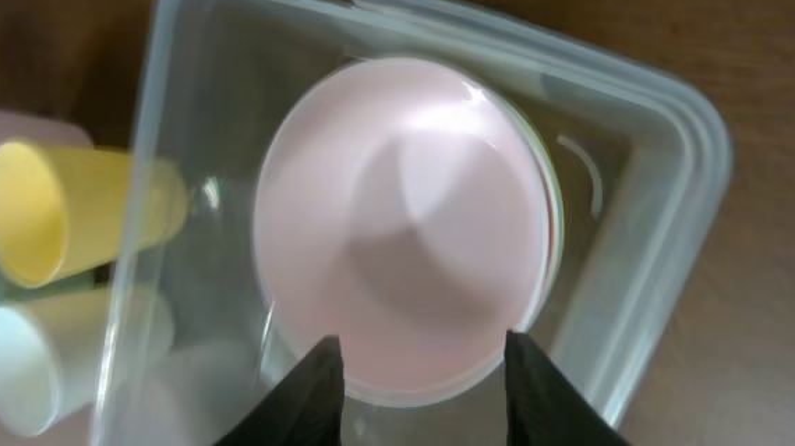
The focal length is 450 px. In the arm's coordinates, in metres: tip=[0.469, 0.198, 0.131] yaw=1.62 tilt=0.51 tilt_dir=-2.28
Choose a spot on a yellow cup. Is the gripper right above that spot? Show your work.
Yellow cup: pixel (56, 187)
Going straight down, the gripper lands at: (520, 243)
Offset right in the picture ~ -0.215 m
Offset up in the picture ~ 0.026 m
Picture right, in the arm's axes = (cos(yaw), sin(yaw)) = (cos(1.62), sin(1.62)) = (-0.049, 0.999)
Picture up, in the arm's axes = (-sin(yaw), cos(yaw)) = (-0.999, -0.049)
Move = offset right * picture right + offset up * picture up = -0.215 * (-0.049, 0.999) + 0.026 * (-0.999, -0.049) = (-0.015, -0.216) m
Target = tip + move = (0.469, 0.198) + (-0.015, -0.216) = (0.454, -0.018) m
Distance to move = sqrt((-0.015)**2 + (-0.216)**2) = 0.217 m
Lined up (within 0.02 m)? 0.217 >= 0.02, so no
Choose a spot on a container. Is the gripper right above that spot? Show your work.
Container: pixel (219, 48)
Going straight down, the gripper lands at: (520, 243)
Offset right in the picture ~ -0.112 m
Offset up in the picture ~ 0.087 m
Picture right, in the arm's axes = (cos(yaw), sin(yaw)) = (cos(1.62), sin(1.62)) = (-0.049, 0.999)
Picture up, in the arm's axes = (-sin(yaw), cos(yaw)) = (-0.999, -0.049)
Move = offset right * picture right + offset up * picture up = -0.112 * (-0.049, 0.999) + 0.087 * (-0.999, -0.049) = (-0.081, -0.116) m
Target = tip + move = (0.469, 0.198) + (-0.081, -0.116) = (0.388, 0.082) m
Distance to move = sqrt((-0.081)**2 + (-0.116)**2) = 0.141 m
Lined up (within 0.02 m)? 0.141 >= 0.02, so no
